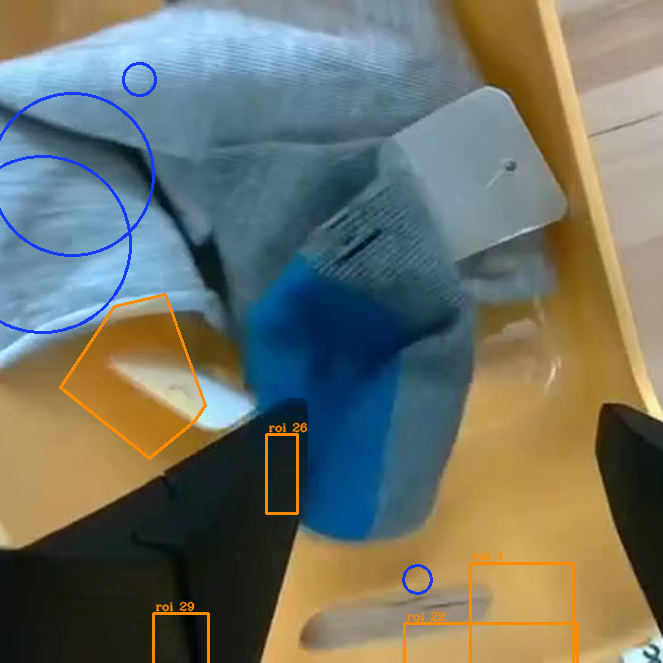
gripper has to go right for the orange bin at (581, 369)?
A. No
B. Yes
B. Yes
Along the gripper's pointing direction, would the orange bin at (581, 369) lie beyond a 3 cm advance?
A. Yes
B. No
A. Yes
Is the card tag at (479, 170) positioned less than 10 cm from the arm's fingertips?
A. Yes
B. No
A. Yes
